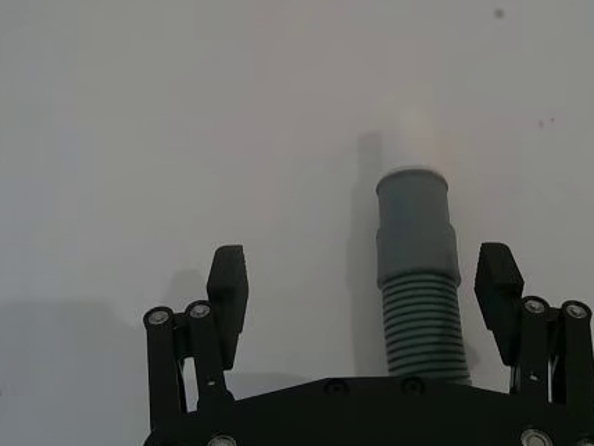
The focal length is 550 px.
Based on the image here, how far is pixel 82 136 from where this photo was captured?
0.27 metres

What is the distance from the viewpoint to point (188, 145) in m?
0.26

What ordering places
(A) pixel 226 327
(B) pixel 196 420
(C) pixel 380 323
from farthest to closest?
(C) pixel 380 323, (A) pixel 226 327, (B) pixel 196 420

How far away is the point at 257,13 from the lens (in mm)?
294

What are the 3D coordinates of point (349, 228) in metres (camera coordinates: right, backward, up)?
(0.022, -0.226, -0.002)

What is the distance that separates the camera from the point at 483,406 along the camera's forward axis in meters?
0.10

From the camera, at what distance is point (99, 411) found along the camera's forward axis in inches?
8.03

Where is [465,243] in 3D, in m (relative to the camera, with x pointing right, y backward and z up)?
(0.066, -0.210, -0.008)

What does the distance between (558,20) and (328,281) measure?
17.3 centimetres

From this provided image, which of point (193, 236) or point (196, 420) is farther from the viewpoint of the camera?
point (193, 236)

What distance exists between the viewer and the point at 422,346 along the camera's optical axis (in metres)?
0.17

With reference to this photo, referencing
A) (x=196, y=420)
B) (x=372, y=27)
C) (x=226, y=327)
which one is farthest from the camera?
(x=372, y=27)

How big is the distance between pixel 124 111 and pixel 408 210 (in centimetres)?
15.7

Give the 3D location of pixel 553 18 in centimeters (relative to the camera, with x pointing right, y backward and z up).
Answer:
(12.6, -25.5, 10.1)

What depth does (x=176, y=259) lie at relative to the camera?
230mm

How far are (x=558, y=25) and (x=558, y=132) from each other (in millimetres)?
64

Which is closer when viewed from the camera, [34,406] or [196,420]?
[196,420]

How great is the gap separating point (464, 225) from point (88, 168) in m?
0.17

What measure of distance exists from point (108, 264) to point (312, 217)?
0.281 ft

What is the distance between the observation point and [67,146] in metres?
0.26

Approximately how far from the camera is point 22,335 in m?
0.22

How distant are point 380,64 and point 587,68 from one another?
0.317 ft
